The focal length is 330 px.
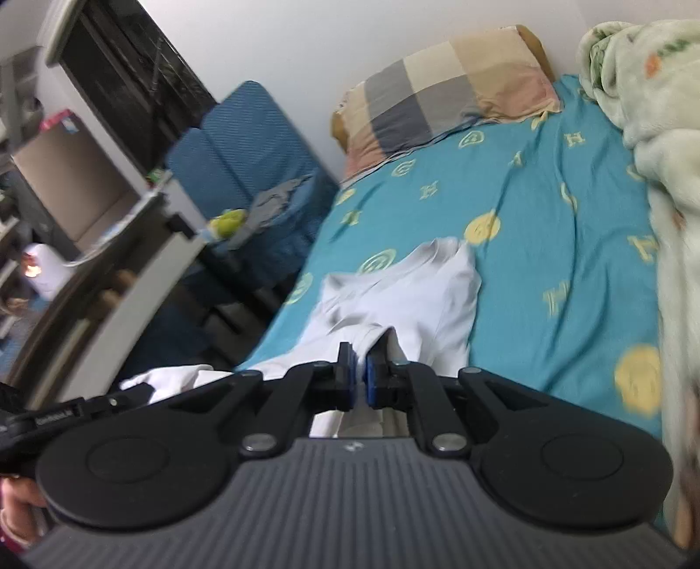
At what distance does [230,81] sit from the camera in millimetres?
1208

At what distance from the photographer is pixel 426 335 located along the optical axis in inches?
14.79

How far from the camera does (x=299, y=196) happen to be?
3.820 ft

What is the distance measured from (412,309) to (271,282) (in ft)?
3.112

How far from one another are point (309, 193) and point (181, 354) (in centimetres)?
85.7

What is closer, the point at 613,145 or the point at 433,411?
the point at 433,411

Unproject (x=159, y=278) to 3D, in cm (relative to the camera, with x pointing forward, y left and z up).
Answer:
(75.2, 52.0, -0.9)

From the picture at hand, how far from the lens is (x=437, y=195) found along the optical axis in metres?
0.637

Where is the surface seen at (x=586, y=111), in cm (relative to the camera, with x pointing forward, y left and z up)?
(53.8, -52.9, 37.5)

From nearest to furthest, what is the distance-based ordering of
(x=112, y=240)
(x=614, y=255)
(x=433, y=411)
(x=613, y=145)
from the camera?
(x=433, y=411) → (x=614, y=255) → (x=613, y=145) → (x=112, y=240)

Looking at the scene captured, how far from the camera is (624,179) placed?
0.368m

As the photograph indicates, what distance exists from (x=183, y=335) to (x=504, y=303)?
1.288 meters

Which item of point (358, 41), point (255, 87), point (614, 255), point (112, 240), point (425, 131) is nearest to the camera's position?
point (614, 255)

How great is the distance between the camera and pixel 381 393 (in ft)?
0.312

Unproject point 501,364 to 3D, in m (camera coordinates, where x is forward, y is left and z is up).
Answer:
(0.316, -0.156, -0.096)

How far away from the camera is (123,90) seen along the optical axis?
134.4 cm

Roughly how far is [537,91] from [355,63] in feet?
2.306

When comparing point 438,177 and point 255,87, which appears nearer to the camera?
point 438,177

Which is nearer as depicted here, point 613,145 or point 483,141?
point 613,145

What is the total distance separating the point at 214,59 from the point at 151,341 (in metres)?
1.259

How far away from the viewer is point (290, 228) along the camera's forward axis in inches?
44.39

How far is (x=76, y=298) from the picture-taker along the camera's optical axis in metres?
0.566

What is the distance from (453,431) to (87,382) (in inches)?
31.74
